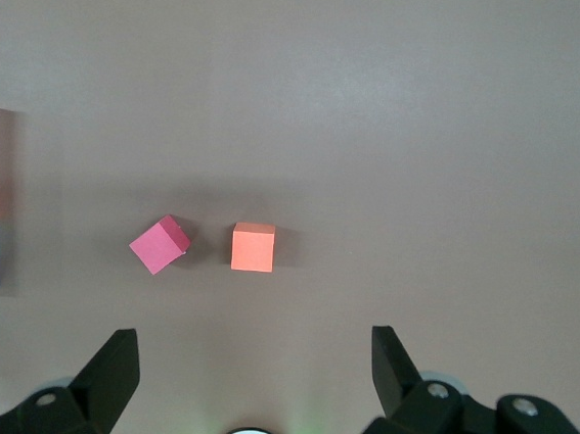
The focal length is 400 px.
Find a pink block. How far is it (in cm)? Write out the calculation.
Location: (164, 242)
Opposite edges: (141, 260), (181, 229)
Span in pixels = sqrt((181 - 141)^2 + (260 - 229)^2) = 51 px
Real span ≈ 7.4 cm
Distance from the camera = focal length * real span / span in pixels = 400 * 7.4 / 51 = 58.0 cm
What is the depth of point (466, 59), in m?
0.602
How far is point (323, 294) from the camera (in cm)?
66.2
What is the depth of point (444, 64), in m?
0.603
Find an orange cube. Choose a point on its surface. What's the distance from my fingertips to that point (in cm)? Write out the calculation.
Where the fingertips would meet: pixel (255, 334), depth ≈ 16.4 cm
Orange cube: pixel (253, 244), depth ≈ 58.9 cm
Forward = object depth - fingertip depth = 58.9 - 16.4 = 42.5 cm
Right of the fingertips ≈ -3.2 cm
Down from the fingertips ≈ 2.1 cm
Total distance = sqrt(forward^2 + right^2 + down^2) = sqrt(42.5^2 + (-3.2)^2 + 2.1^2) = 42.7 cm
